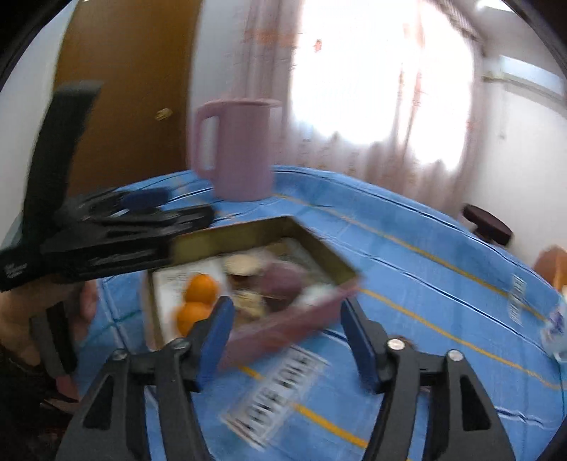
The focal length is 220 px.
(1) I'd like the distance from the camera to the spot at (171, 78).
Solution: 700 mm
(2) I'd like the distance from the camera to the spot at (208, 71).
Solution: 716 mm
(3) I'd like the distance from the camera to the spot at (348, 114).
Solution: 1042 mm
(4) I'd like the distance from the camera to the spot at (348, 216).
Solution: 406 mm
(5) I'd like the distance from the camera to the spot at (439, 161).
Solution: 1499 mm
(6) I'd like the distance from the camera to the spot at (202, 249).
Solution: 260 mm
